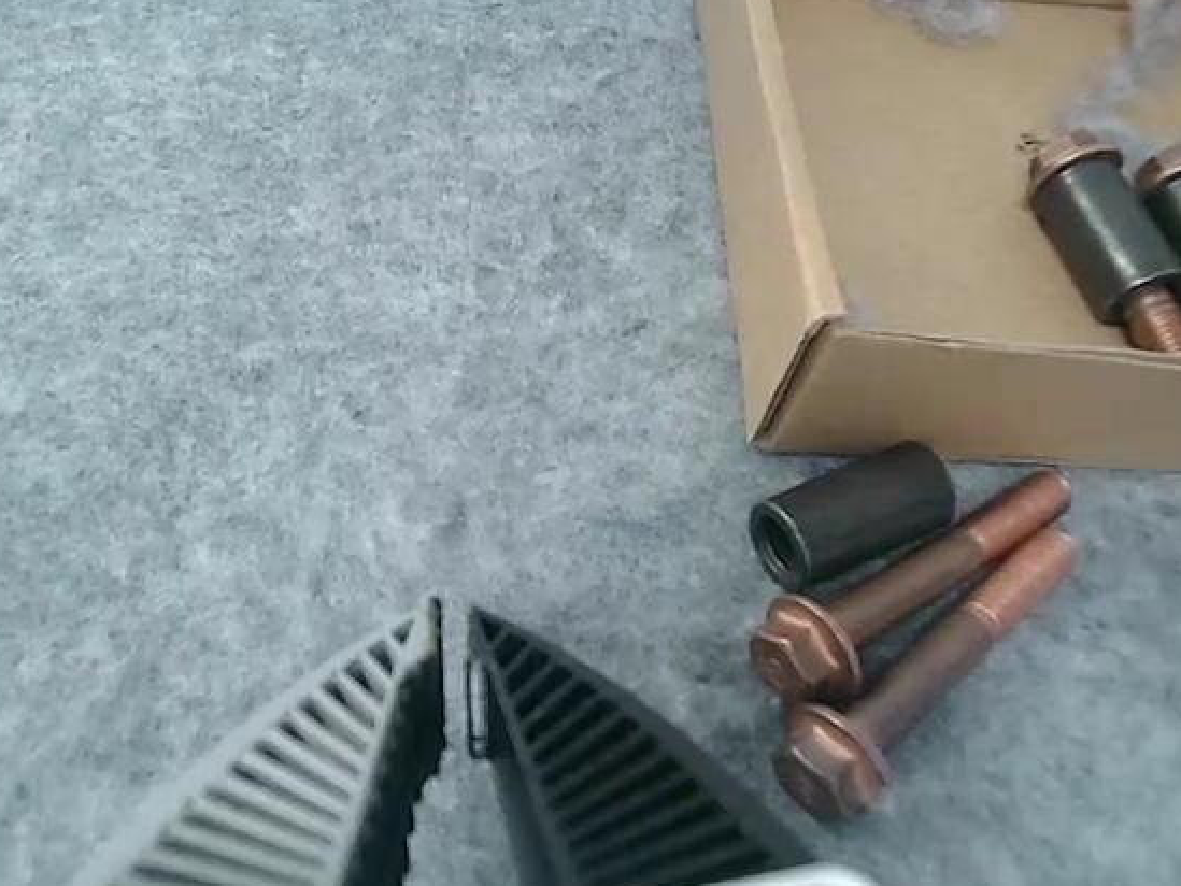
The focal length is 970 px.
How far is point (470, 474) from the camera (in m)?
0.19
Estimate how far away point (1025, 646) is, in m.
0.18
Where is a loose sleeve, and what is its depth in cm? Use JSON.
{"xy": [850, 512], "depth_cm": 17.3}
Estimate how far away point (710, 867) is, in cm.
8.2
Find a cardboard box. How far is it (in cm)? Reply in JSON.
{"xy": [988, 394], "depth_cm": 17.9}
